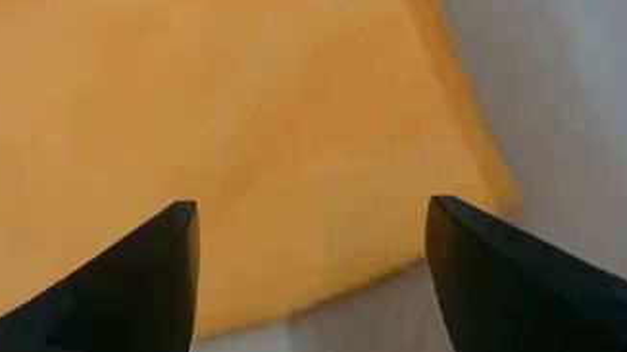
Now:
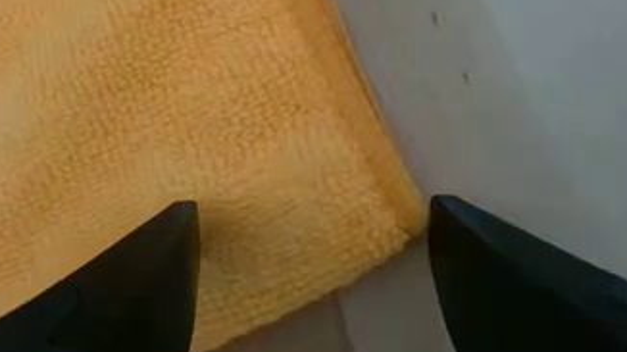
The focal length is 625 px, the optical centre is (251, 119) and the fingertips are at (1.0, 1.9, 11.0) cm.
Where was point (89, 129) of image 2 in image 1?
[279, 135]
